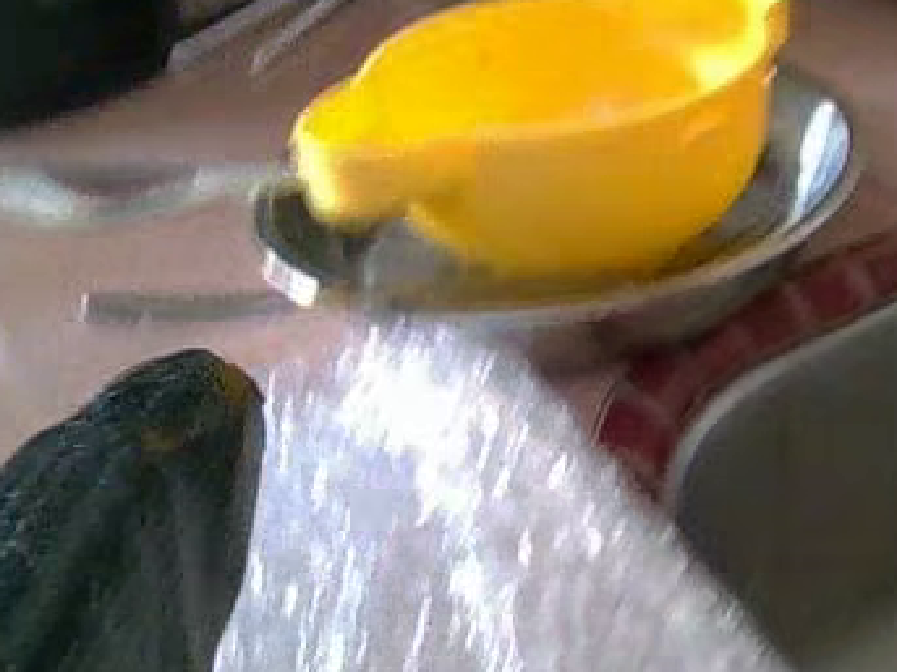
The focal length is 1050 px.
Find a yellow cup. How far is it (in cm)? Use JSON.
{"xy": [563, 129], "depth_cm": 22.9}
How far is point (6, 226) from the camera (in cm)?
38.3
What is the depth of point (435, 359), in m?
0.23
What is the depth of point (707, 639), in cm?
15.9
